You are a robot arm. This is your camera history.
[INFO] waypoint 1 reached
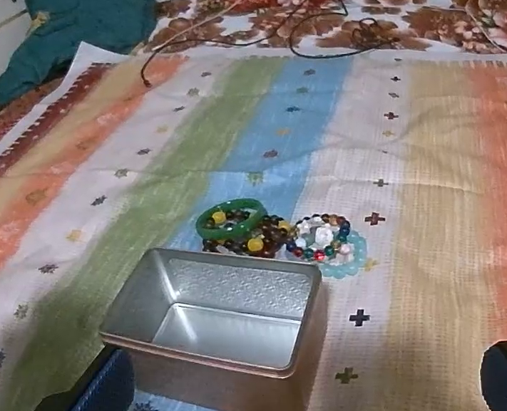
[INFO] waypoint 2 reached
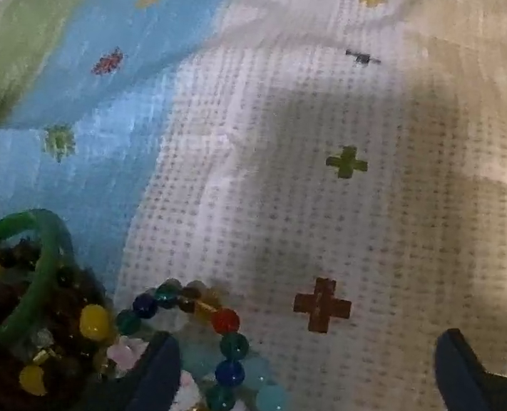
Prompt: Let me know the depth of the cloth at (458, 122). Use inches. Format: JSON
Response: {"result_in": 6.7}

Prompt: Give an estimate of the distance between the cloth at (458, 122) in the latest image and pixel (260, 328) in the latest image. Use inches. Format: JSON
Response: {"result_in": 4.6}

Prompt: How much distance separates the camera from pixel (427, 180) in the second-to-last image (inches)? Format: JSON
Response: {"result_in": 17.5}

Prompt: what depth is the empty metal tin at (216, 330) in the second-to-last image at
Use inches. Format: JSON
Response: {"result_in": 13.7}

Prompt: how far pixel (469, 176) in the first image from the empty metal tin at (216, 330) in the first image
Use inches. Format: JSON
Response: {"result_in": 12.4}

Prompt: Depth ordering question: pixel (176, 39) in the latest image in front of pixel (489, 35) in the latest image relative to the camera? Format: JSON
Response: {"result": false}

